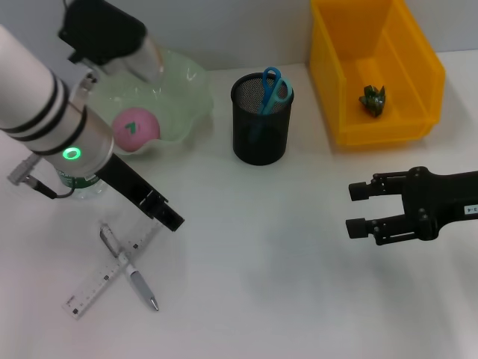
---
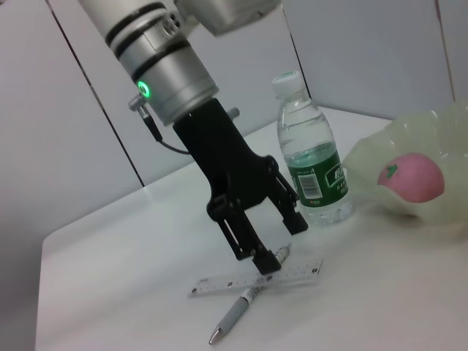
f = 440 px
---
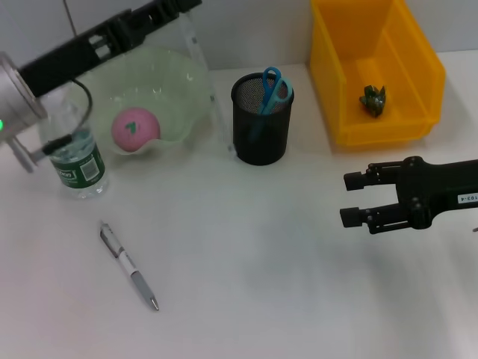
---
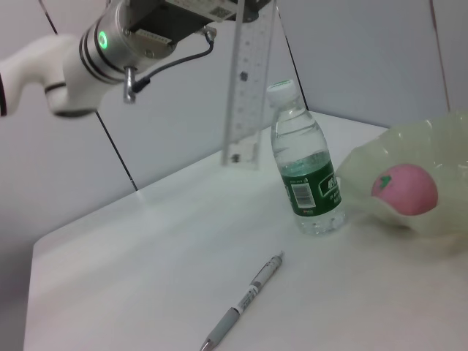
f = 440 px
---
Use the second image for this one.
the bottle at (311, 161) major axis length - 0.177 m.
